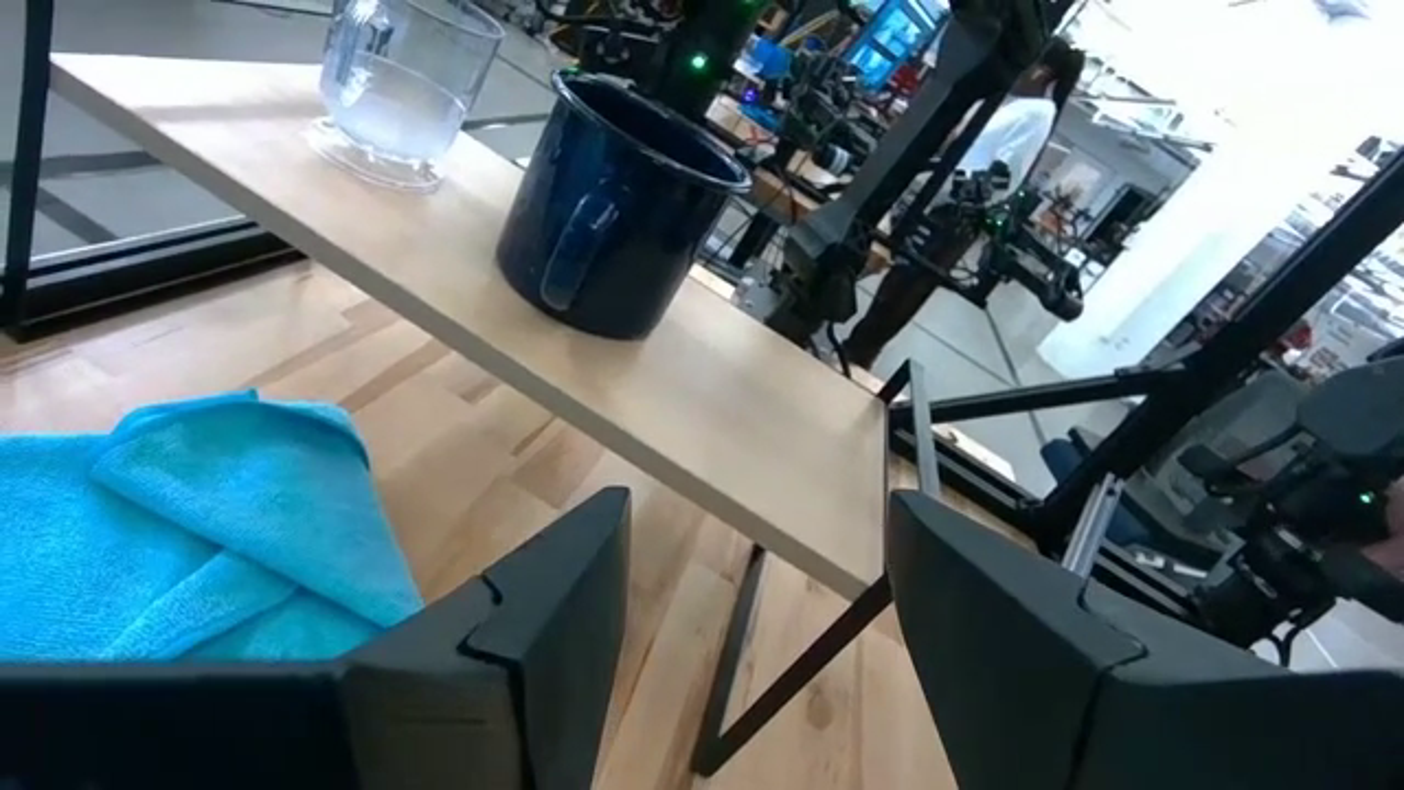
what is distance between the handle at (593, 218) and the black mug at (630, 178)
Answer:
About 22mm
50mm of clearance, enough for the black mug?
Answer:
No
